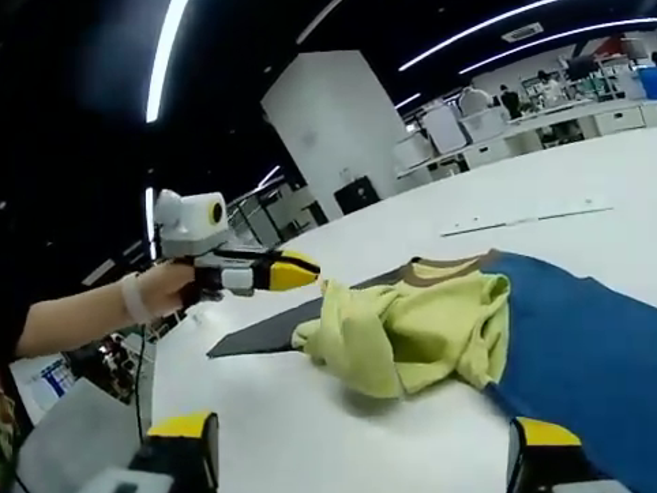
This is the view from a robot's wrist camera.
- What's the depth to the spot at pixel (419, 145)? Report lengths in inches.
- I'd estimate 95.2 inches.
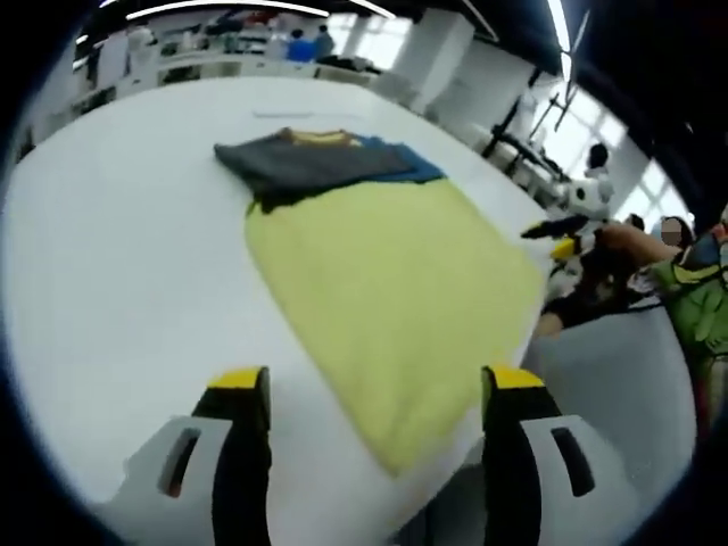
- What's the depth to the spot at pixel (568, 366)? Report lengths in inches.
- I'd estimate 6.6 inches.
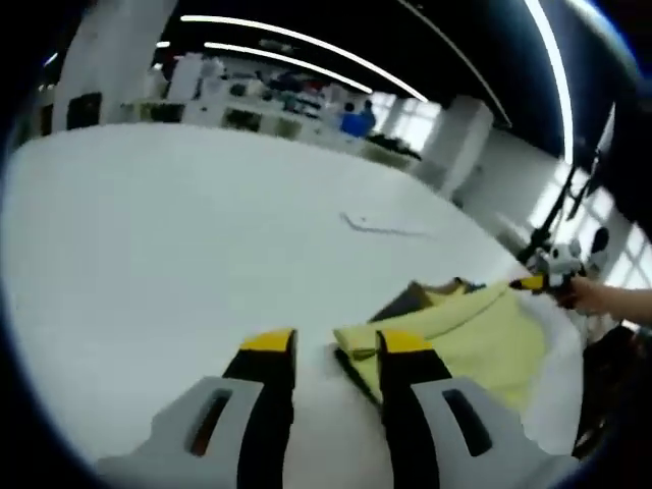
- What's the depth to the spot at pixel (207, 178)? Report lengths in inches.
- I'd estimate 12.1 inches.
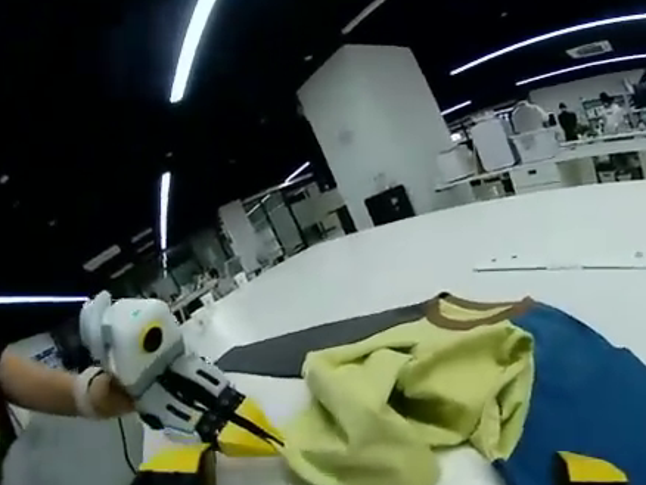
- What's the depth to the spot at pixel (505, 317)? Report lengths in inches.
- I'd estimate 10.4 inches.
